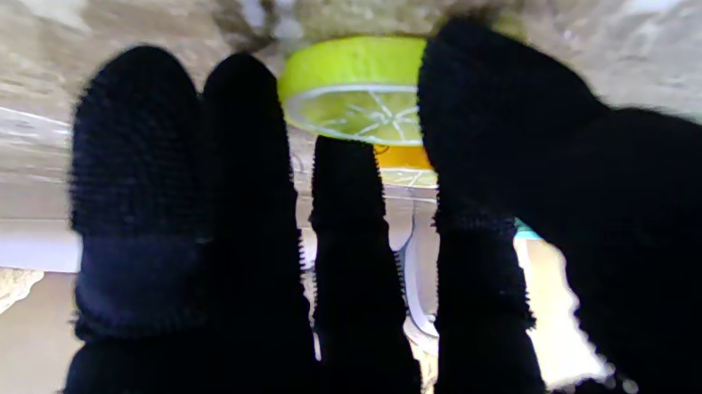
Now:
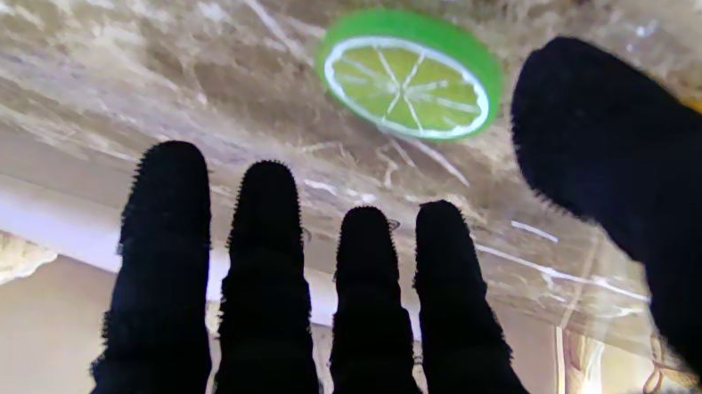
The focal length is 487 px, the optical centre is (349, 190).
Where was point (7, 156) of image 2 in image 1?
out of view
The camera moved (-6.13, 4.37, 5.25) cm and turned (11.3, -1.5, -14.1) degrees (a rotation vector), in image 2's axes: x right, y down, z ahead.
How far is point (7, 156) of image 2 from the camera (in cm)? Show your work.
Match in image 1: out of view, so can't triangulate
Depth: about 41.5 cm
